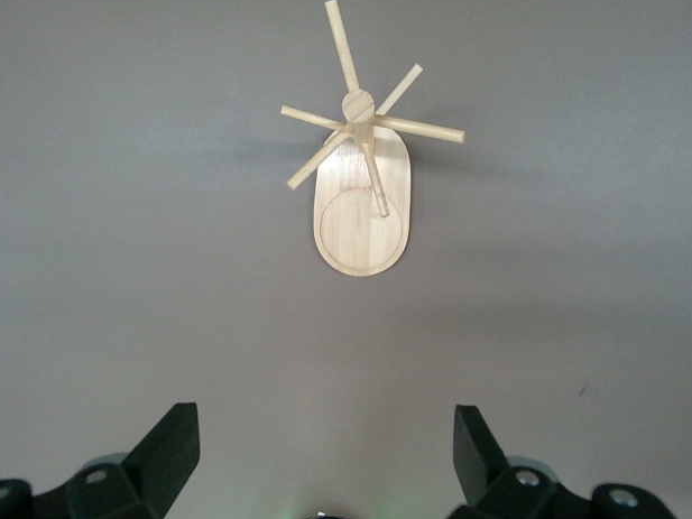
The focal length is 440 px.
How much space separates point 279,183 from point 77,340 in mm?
414

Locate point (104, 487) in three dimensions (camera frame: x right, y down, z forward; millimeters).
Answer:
(-56, 53, 100)

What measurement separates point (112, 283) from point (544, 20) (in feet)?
2.398

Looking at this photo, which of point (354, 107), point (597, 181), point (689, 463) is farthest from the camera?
point (689, 463)

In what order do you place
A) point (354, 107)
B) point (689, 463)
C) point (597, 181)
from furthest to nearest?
1. point (689, 463)
2. point (597, 181)
3. point (354, 107)

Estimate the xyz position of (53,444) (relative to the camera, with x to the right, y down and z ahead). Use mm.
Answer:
(-492, 311, 727)

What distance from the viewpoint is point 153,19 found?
0.613 metres

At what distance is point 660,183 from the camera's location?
60.4cm

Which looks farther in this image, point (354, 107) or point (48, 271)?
point (48, 271)

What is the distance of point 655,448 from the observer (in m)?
0.664

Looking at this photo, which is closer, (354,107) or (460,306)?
(354,107)

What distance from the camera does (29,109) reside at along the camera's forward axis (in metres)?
0.642

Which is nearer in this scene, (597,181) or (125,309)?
(597,181)

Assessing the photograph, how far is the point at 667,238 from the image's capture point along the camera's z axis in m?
0.615

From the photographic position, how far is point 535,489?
9.9 centimetres

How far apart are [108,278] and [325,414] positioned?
0.400 meters

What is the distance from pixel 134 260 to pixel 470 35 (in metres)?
0.587

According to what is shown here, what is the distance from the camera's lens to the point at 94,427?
0.717 m

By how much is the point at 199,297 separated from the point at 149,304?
8.0 cm

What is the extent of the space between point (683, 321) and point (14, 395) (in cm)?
106.1

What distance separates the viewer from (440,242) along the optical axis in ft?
2.085

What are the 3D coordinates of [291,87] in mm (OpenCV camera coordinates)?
(-77, -242, 616)

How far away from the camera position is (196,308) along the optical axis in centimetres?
67.5
